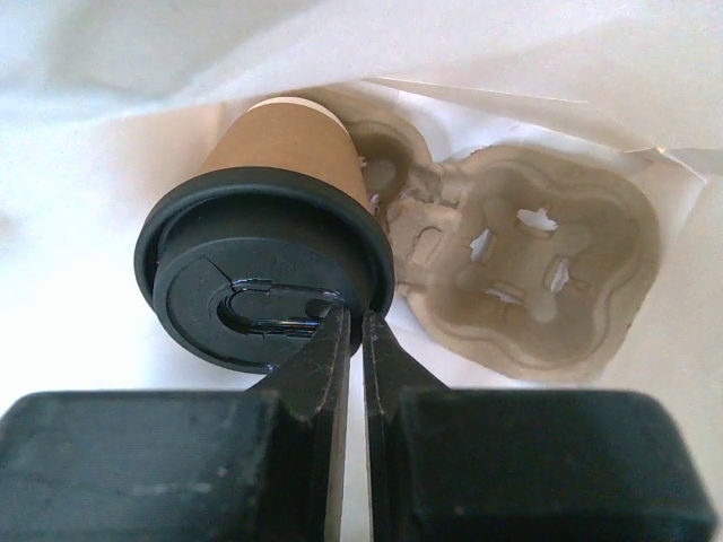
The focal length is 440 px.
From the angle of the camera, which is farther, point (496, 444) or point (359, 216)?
point (359, 216)

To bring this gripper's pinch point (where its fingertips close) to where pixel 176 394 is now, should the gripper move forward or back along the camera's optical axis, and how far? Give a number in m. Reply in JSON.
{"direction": "back", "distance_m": 0.115}

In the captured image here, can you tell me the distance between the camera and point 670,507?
0.096 ft

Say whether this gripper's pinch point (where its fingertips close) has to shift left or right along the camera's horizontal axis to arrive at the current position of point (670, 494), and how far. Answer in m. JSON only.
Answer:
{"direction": "right", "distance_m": 0.024}

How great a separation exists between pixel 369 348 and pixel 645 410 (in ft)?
0.254

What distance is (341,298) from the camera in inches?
5.60

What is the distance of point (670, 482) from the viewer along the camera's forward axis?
0.099 feet

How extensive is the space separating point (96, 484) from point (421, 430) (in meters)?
0.025

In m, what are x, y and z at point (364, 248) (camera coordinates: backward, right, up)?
(-0.149, 0.000, 0.007)

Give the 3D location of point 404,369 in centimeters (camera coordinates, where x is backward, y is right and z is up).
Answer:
(-9.3, 0.9, -2.1)

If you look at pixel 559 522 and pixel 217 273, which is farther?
pixel 217 273

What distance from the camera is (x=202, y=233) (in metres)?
0.133

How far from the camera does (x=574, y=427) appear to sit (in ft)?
0.107

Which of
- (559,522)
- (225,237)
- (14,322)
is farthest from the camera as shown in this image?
(14,322)

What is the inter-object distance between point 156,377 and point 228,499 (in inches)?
9.43

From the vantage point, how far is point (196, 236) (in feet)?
0.437

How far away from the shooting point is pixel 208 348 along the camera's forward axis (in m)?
0.155

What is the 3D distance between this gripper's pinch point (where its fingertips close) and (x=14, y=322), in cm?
21.1

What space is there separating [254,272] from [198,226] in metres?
0.022

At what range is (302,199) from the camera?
0.132 meters

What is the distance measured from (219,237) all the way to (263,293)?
0.023 m

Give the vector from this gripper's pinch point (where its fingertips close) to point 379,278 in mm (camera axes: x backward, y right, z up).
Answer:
(-3, 8, 15)

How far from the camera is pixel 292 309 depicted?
0.147 m

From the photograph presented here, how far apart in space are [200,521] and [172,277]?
0.391 feet

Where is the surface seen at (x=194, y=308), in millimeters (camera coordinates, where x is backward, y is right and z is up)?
(-145, -55, -13)

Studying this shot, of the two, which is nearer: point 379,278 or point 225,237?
point 225,237

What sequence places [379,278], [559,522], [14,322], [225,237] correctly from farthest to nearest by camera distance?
[14,322], [379,278], [225,237], [559,522]
